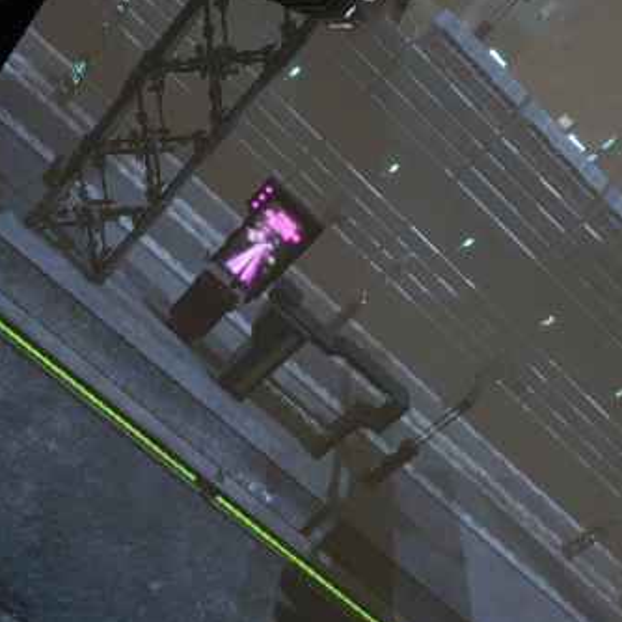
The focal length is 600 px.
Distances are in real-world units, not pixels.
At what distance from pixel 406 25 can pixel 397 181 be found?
16.1 metres

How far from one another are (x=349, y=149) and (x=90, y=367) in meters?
17.8

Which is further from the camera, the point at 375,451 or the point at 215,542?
the point at 375,451

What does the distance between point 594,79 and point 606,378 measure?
42501 millimetres

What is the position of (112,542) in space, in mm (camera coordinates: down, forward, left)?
(5451, 14347, 4700)

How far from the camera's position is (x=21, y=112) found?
2242 centimetres

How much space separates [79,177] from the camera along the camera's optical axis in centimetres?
1729

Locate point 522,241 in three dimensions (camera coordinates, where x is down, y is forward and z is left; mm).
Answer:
(-3598, 29944, -10659)

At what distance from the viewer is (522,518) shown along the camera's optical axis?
3077 centimetres

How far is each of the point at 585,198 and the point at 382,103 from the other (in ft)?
36.6

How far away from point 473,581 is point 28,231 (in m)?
20.0

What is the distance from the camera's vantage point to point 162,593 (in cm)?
1442

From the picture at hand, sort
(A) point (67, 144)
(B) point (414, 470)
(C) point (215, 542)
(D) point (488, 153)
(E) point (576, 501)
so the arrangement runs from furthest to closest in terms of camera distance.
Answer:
(E) point (576, 501) > (D) point (488, 153) > (B) point (414, 470) > (A) point (67, 144) > (C) point (215, 542)

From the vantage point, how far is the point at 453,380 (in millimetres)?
33776

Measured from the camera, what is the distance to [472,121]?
27.9 meters

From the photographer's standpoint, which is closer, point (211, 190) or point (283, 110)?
point (283, 110)

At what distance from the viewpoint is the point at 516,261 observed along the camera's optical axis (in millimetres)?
30375

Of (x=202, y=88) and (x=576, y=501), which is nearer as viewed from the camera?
(x=202, y=88)

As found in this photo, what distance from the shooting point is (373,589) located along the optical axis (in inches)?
777

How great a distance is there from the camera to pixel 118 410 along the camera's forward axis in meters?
16.4

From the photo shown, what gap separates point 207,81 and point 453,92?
11.8 metres

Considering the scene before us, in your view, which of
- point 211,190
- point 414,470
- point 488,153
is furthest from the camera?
point 211,190

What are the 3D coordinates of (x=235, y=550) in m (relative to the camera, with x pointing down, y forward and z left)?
(6.65, 16.95, 2.11)
